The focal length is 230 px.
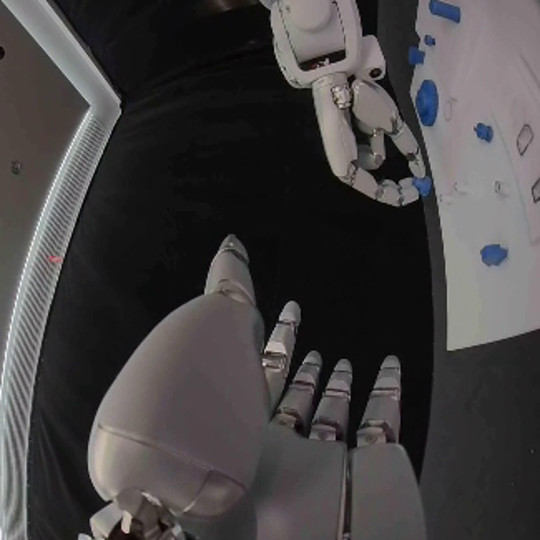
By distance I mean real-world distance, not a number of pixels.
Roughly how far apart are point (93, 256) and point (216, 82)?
1.01 m

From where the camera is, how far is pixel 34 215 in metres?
0.89

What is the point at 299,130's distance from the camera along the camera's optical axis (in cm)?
84.3

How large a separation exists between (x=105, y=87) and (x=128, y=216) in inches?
39.83

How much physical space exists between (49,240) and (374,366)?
1702 mm

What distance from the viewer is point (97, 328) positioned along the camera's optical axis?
831mm

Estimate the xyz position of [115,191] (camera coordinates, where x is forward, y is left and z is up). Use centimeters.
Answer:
(104.8, 84.2, 36.7)

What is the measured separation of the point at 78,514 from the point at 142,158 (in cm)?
154.4

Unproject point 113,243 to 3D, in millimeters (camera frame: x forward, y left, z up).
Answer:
(940, 757, 116)

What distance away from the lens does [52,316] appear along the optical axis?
936mm

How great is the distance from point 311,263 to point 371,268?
0.577 ft

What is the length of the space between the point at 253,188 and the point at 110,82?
1447mm

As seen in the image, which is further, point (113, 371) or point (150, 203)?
point (150, 203)

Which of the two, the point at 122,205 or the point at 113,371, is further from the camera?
the point at 122,205

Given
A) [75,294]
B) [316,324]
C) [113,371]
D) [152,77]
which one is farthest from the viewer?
[152,77]

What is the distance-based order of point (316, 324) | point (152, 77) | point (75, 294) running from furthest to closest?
point (152, 77), point (75, 294), point (316, 324)

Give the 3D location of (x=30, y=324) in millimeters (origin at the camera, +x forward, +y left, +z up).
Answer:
(841, 1408, -247)

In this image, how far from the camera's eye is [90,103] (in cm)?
110.4

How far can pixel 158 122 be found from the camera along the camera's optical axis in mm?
1117

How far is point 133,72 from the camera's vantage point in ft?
3.81

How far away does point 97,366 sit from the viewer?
0.78 metres

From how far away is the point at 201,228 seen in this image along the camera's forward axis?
0.83 meters

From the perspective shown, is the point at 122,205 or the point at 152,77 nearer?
the point at 122,205
